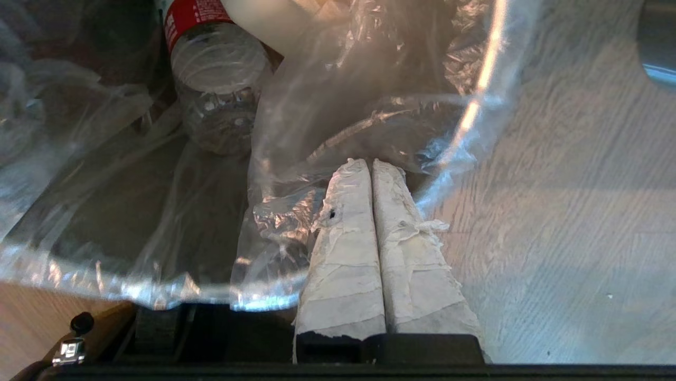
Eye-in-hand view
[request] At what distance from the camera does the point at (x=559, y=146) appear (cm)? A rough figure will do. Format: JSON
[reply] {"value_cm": 46}
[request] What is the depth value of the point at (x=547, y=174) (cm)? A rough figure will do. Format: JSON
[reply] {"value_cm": 48}
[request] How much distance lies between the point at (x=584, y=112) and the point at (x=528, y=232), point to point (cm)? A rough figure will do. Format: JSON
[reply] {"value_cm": 19}
